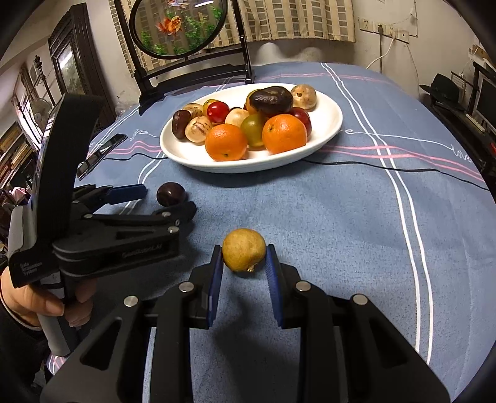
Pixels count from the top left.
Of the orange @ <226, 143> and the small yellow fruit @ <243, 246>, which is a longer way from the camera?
orange
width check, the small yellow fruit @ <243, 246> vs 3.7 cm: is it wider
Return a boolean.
false
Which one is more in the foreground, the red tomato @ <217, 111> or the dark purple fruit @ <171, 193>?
dark purple fruit
